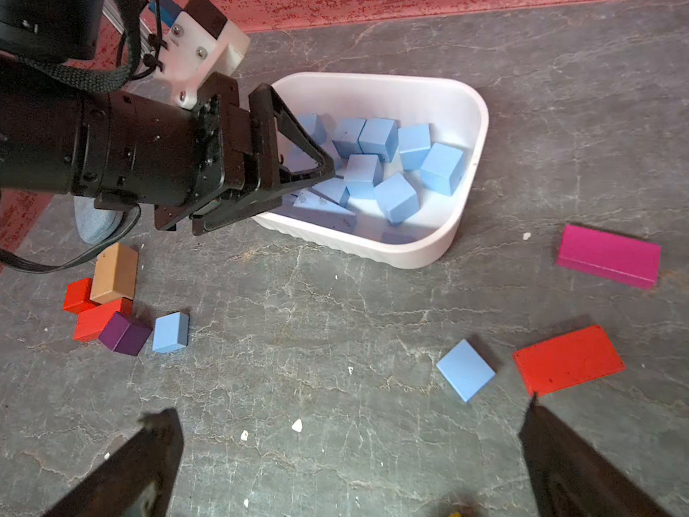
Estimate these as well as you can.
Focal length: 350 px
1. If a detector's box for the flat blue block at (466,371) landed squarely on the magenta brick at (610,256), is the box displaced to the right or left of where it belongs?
right
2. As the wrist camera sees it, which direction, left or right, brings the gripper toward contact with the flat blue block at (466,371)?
right
